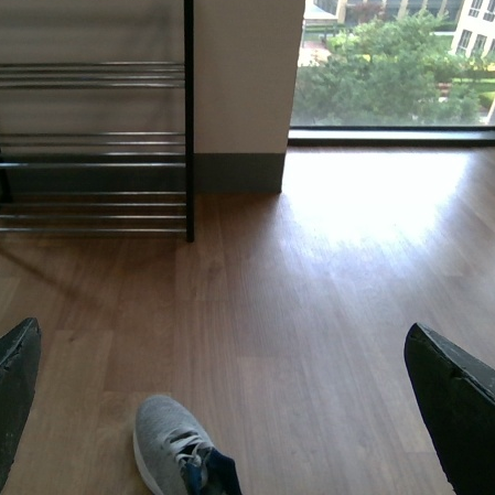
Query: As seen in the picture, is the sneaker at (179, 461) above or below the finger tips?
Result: In the picture, the sneaker at (179, 461) is below the finger tips.
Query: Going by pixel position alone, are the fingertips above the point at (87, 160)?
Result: No.
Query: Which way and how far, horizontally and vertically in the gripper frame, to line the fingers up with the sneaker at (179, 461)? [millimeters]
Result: The gripper should go 18 mm to the left and 391 mm down.
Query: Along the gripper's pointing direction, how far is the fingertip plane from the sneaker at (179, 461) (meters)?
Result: 0.219 m or so.
